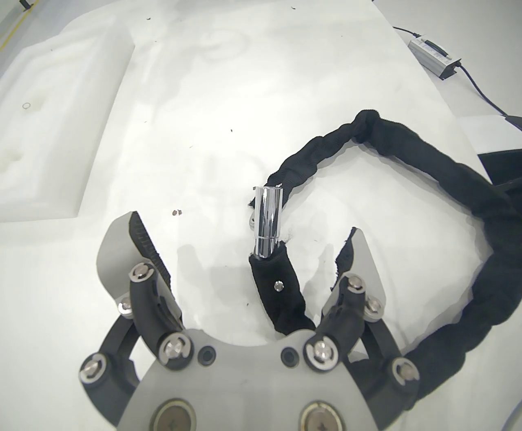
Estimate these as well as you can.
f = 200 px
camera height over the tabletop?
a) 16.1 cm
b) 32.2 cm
a) 16.1 cm
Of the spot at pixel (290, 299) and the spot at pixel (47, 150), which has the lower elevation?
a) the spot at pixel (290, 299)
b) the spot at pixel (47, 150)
a) the spot at pixel (290, 299)
